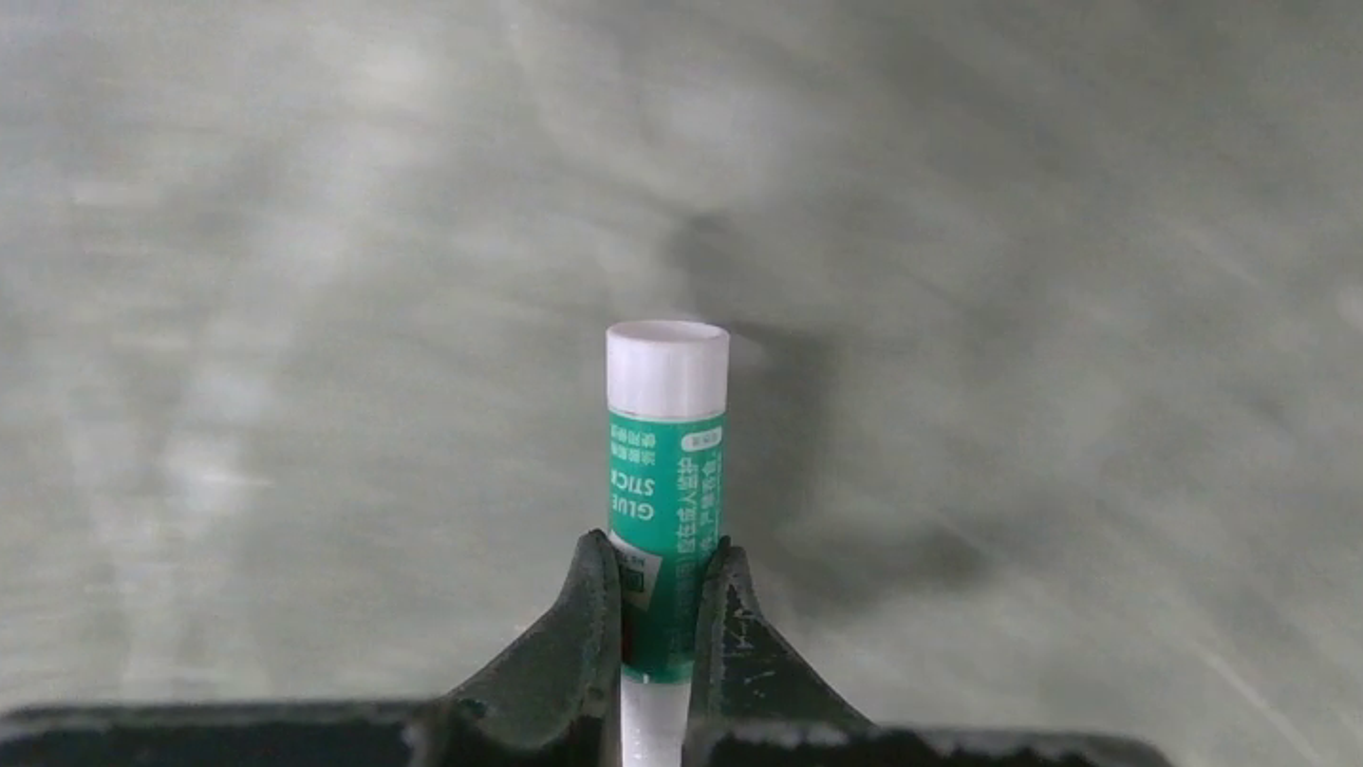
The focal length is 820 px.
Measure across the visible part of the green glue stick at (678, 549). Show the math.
Physical size ≈ 1.6 cm
Opposite edges: (617, 549), (714, 549)
Apparent size = 714 - 617 = 97 px
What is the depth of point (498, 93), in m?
0.147
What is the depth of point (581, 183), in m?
0.149
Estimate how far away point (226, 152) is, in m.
0.160
